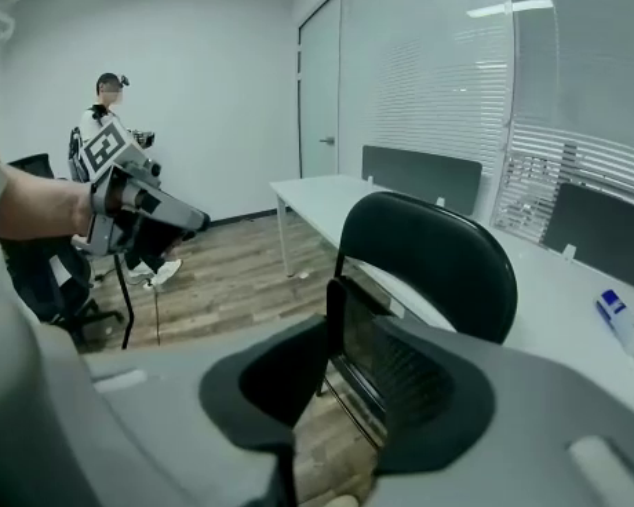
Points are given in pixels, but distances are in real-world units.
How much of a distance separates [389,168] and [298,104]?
67.35 inches

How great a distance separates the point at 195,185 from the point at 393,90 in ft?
7.33

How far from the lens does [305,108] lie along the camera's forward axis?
6.227 feet

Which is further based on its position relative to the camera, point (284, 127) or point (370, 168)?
point (284, 127)

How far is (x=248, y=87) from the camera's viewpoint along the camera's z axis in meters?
1.82

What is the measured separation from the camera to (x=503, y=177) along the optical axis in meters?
0.55

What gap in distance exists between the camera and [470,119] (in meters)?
0.58

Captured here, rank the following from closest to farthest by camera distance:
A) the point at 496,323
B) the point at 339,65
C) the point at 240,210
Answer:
1. the point at 496,323
2. the point at 339,65
3. the point at 240,210

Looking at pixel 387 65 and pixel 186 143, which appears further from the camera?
pixel 186 143

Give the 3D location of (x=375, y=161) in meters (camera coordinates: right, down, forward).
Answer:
(0.351, -0.556, 1.145)

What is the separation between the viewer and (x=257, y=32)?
4.985 feet

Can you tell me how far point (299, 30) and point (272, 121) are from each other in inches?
44.69

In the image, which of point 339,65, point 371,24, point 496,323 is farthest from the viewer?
point 339,65

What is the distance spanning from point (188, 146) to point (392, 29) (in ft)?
7.21

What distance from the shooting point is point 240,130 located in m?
2.03

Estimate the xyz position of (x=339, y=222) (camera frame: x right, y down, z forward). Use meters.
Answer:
(0.085, -0.116, 0.775)

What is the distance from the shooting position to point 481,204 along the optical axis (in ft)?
2.20

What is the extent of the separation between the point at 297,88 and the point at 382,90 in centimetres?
153.4

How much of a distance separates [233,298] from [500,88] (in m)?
1.92

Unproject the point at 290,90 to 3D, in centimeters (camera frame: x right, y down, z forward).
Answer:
(-37.7, -185.2, 195.8)

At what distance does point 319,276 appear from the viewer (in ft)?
5.58

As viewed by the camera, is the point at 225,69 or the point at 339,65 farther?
the point at 225,69

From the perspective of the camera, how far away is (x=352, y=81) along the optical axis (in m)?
1.13
